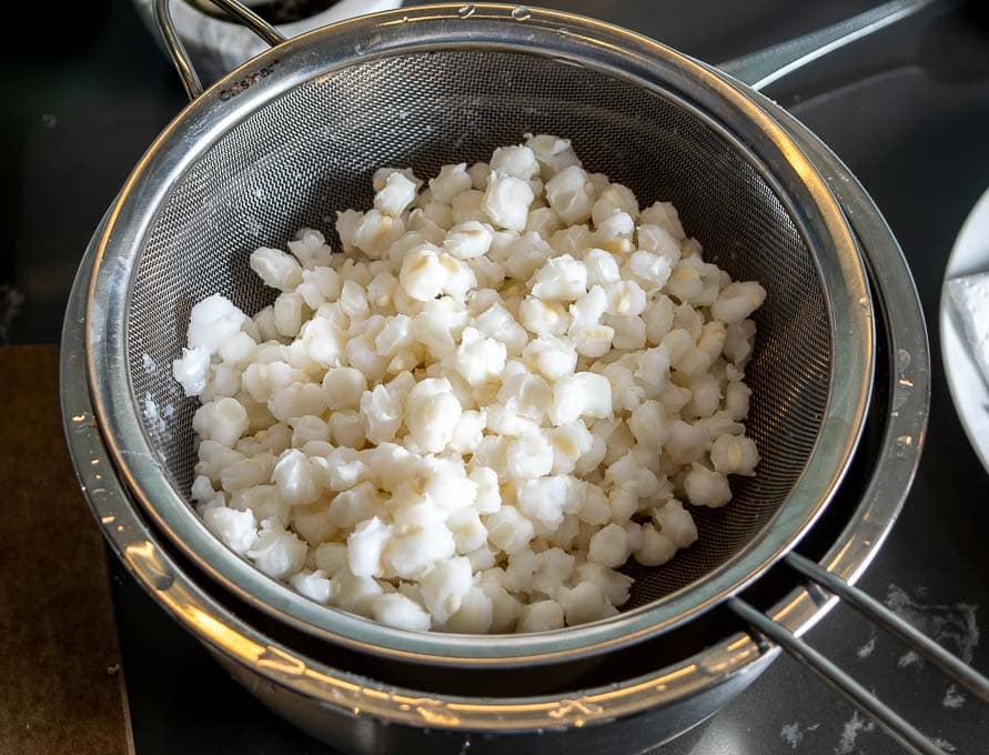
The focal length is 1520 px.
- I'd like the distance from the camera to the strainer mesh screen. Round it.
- ~43 centimeters.
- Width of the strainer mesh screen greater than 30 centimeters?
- Nope.
